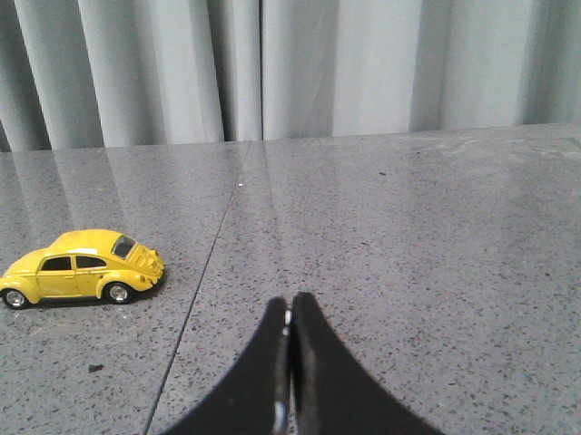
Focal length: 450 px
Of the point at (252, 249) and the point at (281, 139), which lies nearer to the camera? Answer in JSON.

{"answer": "point at (252, 249)"}

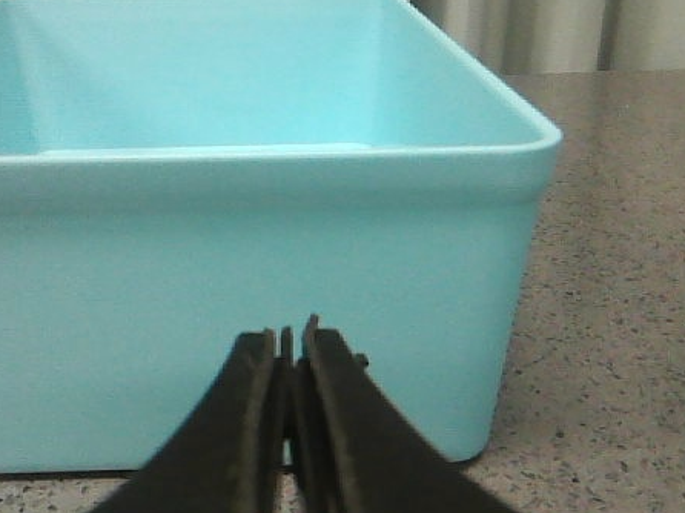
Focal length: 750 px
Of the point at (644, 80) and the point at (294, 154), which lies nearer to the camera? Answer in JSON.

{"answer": "point at (294, 154)"}

